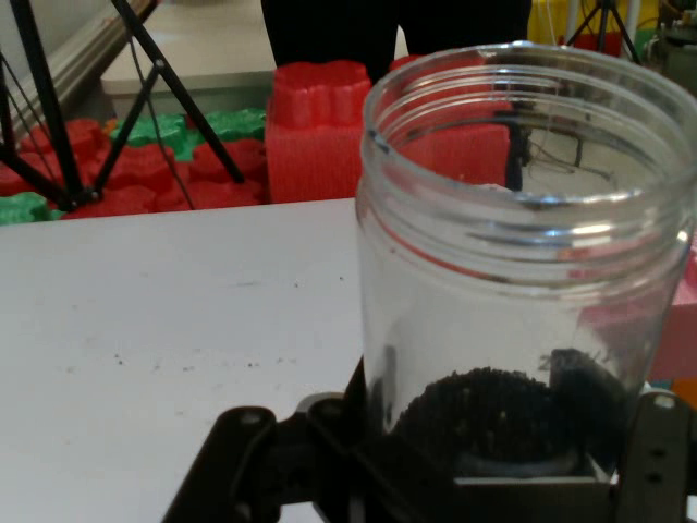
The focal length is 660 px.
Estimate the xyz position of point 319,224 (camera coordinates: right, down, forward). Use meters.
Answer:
(-0.032, -0.040, 0.720)

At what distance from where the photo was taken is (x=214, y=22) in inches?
64.35

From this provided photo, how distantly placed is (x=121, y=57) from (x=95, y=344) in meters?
0.959

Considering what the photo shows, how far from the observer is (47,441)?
0.467 meters

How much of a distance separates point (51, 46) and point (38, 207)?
87.1 centimetres

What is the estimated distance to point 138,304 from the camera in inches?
23.95

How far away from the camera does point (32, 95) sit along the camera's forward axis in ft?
4.072

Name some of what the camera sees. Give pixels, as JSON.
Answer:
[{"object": "jar", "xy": [524, 263]}]

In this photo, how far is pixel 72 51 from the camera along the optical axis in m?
1.600

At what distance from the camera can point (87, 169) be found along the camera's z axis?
42.30 inches

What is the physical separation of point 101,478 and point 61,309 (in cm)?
22.1

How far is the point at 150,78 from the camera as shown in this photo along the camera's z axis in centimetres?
84.0

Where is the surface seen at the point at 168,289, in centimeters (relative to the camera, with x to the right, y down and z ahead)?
(-17.2, 2.7, 62.7)

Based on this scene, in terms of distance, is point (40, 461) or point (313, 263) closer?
point (40, 461)

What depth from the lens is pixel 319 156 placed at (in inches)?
31.71

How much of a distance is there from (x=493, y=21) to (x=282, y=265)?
1.721ft

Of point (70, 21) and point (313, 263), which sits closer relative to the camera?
point (313, 263)

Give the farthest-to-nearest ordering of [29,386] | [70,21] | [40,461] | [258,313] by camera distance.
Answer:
[70,21] > [258,313] > [29,386] > [40,461]
